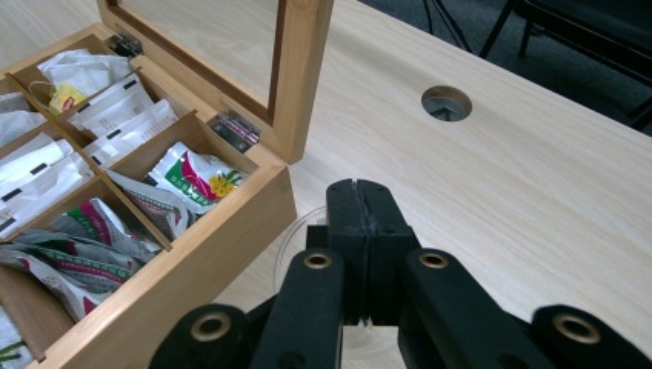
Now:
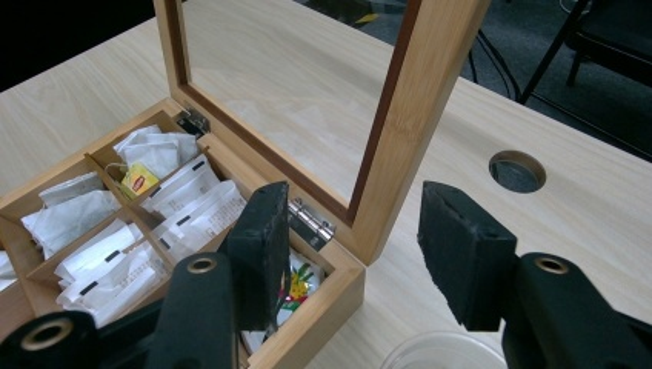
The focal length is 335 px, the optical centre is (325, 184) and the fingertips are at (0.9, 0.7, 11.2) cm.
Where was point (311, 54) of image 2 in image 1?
out of view
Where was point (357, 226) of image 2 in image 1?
[277, 123]
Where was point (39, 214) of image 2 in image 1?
out of view
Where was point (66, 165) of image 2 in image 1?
out of view
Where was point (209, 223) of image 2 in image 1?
[142, 139]
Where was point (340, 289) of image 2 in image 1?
[263, 183]
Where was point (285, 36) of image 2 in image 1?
out of view
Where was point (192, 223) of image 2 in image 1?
[124, 138]
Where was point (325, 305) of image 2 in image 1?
[247, 196]
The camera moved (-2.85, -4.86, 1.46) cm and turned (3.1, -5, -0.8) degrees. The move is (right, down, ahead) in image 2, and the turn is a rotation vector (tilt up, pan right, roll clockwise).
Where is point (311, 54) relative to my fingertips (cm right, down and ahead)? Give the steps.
In image 1: out of view, so can't triangulate
Estimated depth: about 17.1 cm
Right of the camera = (x - centre x) * depth / focal length = (311 - 325) * 17.1 / 335 = -0.7 cm
Down from the camera = (y - centre y) * depth / focal length = (54 - 184) * 17.1 / 335 = -6.6 cm
From the fingertips = (right, down, depth) - fingertips = (-0.7, -6.6, 17.1) - (0.9, 0.7, 11.2) = (-1.6, -7.3, 5.9) cm
Between the fingers? no
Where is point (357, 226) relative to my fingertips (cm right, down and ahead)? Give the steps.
In image 1: (277, 123)
Lens distortion: small
Corrected for the turn = (277, 123) rotated by (-3.1, 5, 0.8) degrees = (308, 142)
Parallax in y = 142 - 226 = -84 px
Pixels from centre = 142 - 184 = -42 px
Depth = (focal length * move down - pixels from centre * move ahead) / parallax = (335 * (-4.86) - (-42) * 1.46) / (-84) = (-1628.1 - (-61.32)) / (-84) = -1566.78 / (-84) = 18.7 cm
Right of the camera = (x - centre x) * depth / focal length = (357 - 325) * 18.7 / 335 = 1.8 cm
Down from the camera = (y - centre y) * depth / focal length = (226 - 184) * 18.7 / 335 = 2.3 cm
From the fingertips = (right, down, depth) - fingertips = (1.8, 2.3, 18.7) - (0.9, 0.7, 11.2) = (0.9, 1.6, 7.5) cm
Between the fingers? no
